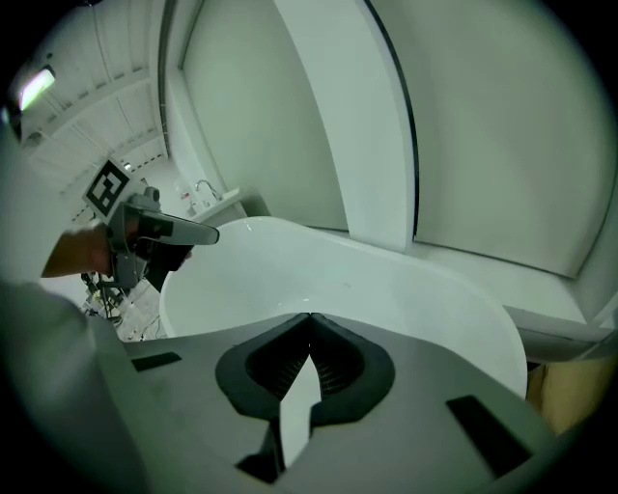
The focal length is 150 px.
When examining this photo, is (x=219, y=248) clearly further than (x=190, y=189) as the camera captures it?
No

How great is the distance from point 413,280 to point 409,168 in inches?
12.46

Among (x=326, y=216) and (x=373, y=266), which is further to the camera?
(x=326, y=216)

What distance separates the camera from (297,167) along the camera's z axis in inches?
28.12

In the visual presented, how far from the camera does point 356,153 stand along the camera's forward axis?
1.136 ft

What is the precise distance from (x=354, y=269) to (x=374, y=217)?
213 mm

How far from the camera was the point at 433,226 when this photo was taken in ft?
1.453

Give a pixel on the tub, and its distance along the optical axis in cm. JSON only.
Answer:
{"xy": [368, 279], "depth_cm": 51.6}

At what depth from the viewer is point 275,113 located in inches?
22.63

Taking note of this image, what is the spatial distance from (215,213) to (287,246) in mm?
622

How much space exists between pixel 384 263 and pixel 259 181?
101.3cm

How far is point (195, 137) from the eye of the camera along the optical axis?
1.125m

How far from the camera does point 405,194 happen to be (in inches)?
12.98

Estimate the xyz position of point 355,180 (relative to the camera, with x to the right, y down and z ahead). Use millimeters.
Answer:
(133, -191, 398)

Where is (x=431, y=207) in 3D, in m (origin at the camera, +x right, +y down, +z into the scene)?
(0.421, -0.131, 0.415)

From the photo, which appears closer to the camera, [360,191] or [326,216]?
[360,191]

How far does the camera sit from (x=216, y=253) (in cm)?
79.2

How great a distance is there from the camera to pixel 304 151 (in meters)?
0.630
